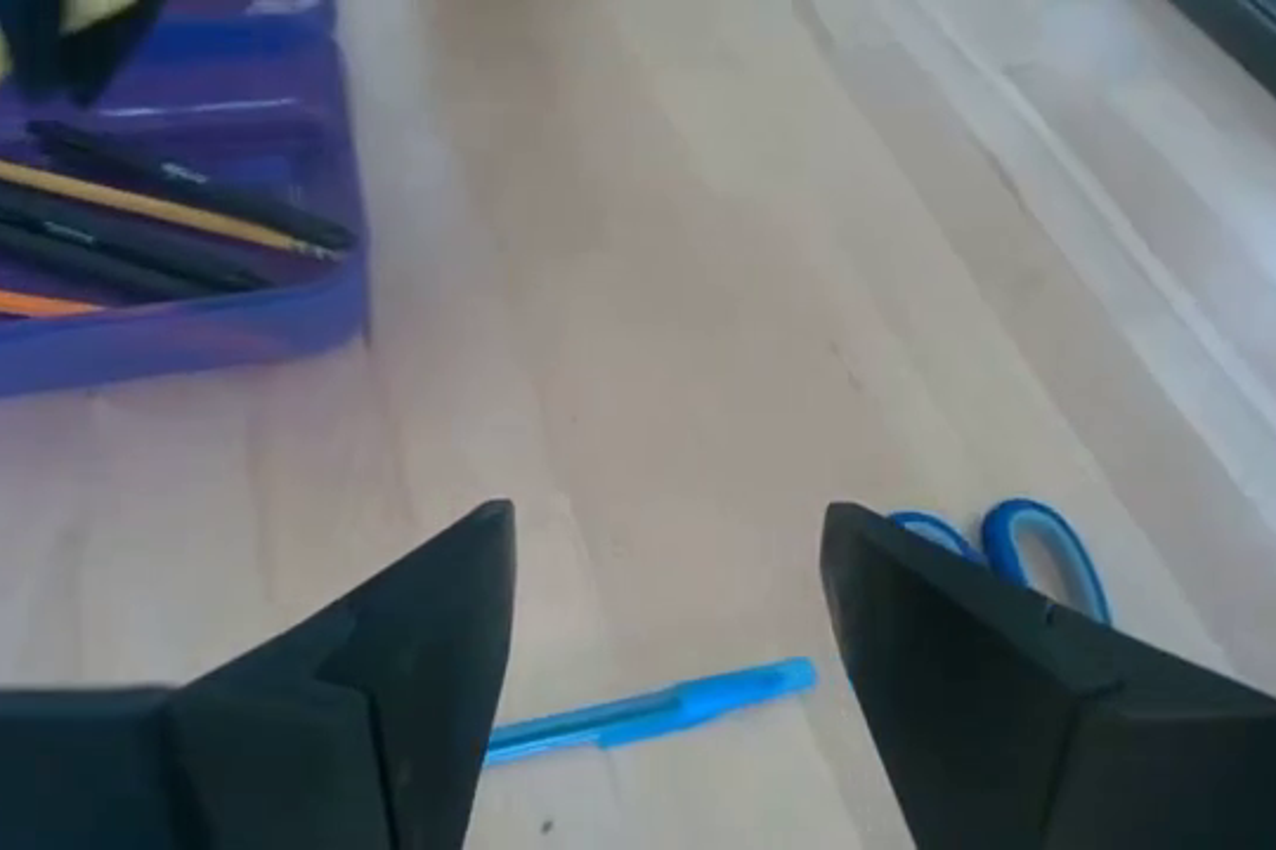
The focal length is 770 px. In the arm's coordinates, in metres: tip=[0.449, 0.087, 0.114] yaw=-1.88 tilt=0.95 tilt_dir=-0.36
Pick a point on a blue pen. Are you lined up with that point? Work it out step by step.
Blue pen: at (650, 711)
Where the gripper would land if it went straight down: (606, 732)
Gap right in the picture: about 0.013 m
Gap up in the picture: about 0.006 m
Picture right, in the arm's axes = (cos(yaw), sin(yaw)) = (cos(-1.88), sin(-1.88)) = (-0.304, -0.953)
Picture up, in the arm's axes = (-sin(yaw), cos(yaw)) = (0.953, -0.304)
Move = gap right * picture right + gap up * picture up = 0.013 * (-0.304, -0.953) + 0.006 * (0.953, -0.304) = (0.002, -0.014) m
Goal = tip + move = (0.449, 0.087) + (0.002, -0.014) = (0.451, 0.073) m
Length of the move = sqrt(0.002^2 + (-0.014)^2) = 0.014 m
Lined up (within 0.02 m)? 0.014 < 0.02, so yes
